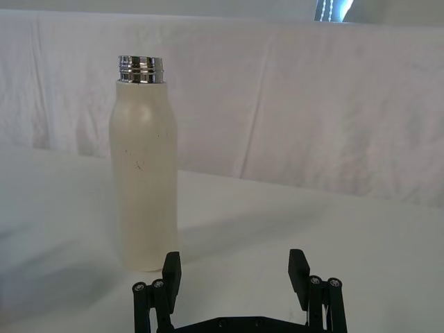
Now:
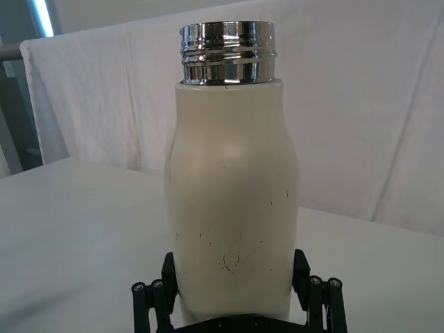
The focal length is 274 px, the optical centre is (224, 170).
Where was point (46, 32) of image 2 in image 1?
out of view
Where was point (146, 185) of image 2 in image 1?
[61, 161]
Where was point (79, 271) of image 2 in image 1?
[15, 218]
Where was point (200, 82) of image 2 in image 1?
[129, 81]
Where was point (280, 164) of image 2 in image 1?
[163, 117]
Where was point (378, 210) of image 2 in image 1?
[243, 172]
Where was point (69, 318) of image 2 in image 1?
[18, 243]
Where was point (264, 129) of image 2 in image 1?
[156, 101]
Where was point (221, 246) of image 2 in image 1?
[139, 152]
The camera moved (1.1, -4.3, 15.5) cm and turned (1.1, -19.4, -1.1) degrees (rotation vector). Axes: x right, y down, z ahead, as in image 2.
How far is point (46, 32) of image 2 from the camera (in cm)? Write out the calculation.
In image 1: out of view, so can't triangulate
Depth by eye ~ 111.7 cm
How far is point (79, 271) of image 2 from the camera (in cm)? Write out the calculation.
In image 1: (15, 218)
Lens distortion: small
Without the rotation = (15, 218) rotated by (-1.1, 19.4, 1.1) degrees = (134, 213)
Shift in y = 213 - 271 = -58 px
Pixels from centre = 213 - 170 = 43 px
Depth = (focal length * move down - pixels from centre * move ahead) / shift = (274 * (-4.3) - 43 * 15.5) / (-58) = (-1178.2 - 666.5) / (-58) = -1844.7 / (-58) = 31.8 cm
